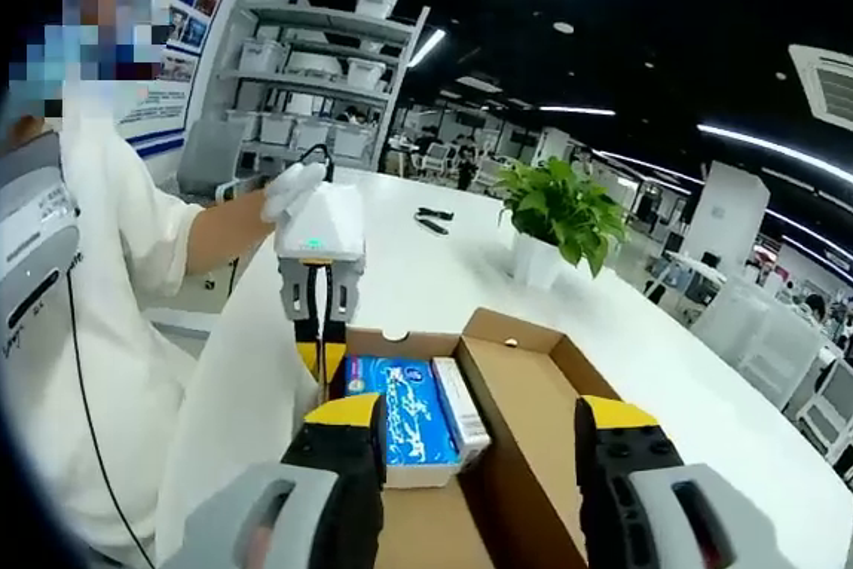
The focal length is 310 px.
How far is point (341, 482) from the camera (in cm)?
5.2
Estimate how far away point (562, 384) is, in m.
0.36
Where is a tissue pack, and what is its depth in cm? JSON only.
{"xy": [401, 409], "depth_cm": 26.0}
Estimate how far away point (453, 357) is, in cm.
34.6
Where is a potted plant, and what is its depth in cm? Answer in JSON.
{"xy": [565, 211], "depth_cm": 68.9}
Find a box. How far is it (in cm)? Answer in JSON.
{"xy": [528, 394], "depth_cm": 30.3}
